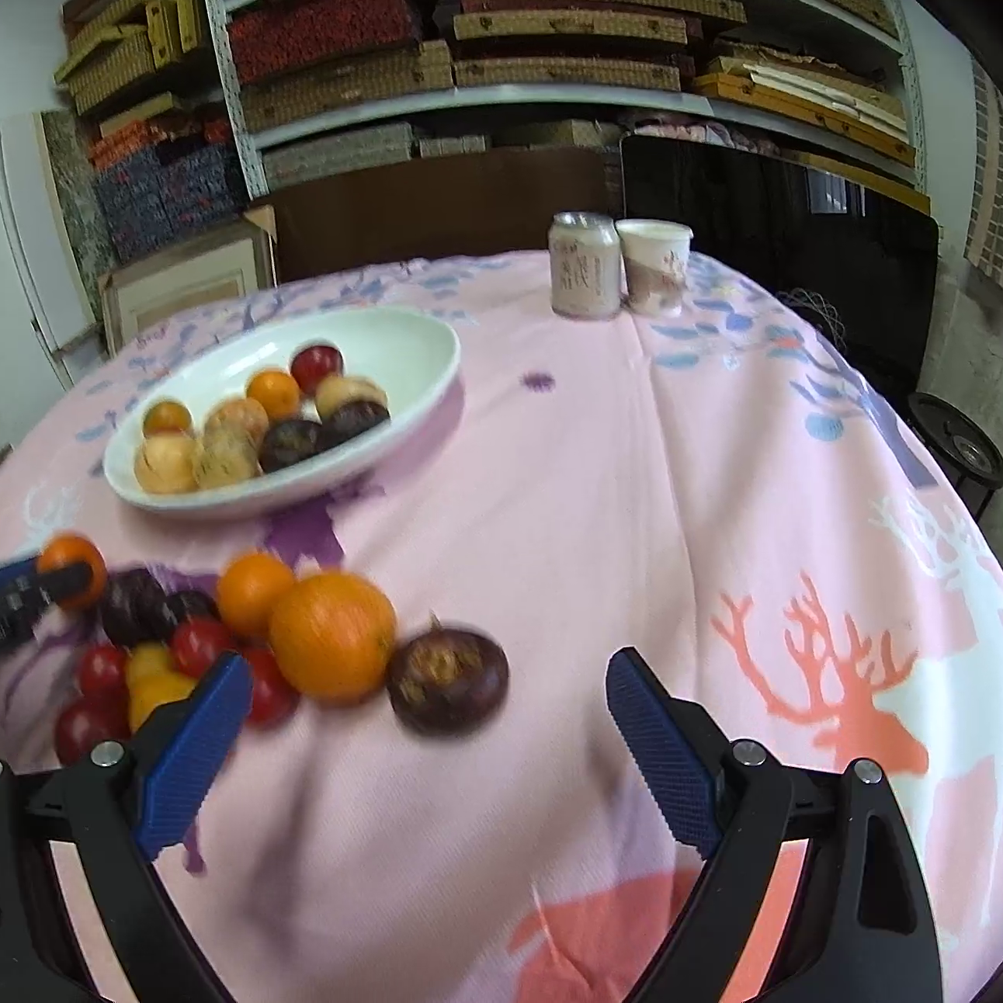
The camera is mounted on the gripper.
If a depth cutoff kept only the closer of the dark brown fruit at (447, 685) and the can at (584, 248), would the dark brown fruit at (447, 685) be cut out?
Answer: No.
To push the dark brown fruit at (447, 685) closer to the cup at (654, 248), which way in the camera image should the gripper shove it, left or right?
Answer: Right.
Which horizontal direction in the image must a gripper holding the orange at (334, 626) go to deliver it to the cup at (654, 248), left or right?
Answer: Right.
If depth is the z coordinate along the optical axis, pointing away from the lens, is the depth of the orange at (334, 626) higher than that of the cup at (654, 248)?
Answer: No.
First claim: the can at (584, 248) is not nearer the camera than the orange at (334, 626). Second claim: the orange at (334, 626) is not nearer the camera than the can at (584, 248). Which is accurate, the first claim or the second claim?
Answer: The first claim.
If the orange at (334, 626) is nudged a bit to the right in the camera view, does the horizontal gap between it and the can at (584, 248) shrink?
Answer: Yes.
